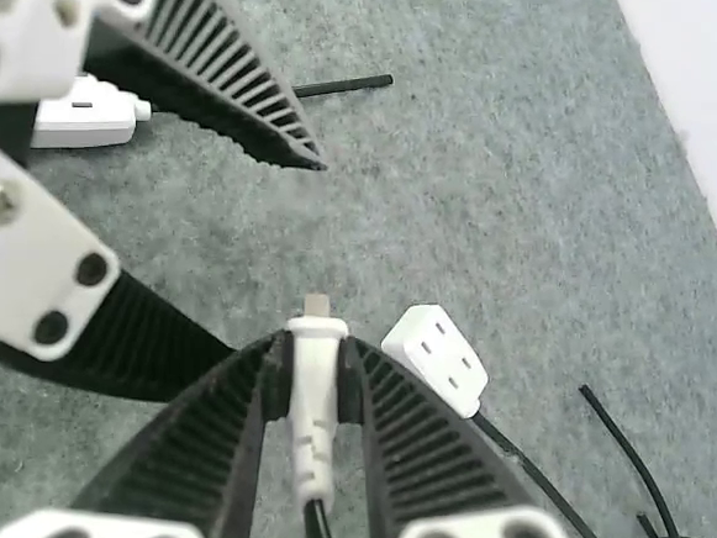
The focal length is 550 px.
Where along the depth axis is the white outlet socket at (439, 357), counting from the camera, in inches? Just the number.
9.7
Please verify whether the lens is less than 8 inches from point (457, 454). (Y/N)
Y
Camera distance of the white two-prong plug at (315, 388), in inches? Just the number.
4.6
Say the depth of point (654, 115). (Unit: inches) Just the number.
16.2
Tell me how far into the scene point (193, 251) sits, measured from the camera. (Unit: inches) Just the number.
9.0
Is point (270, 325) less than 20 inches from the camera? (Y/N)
Y
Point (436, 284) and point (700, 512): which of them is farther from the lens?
point (700, 512)
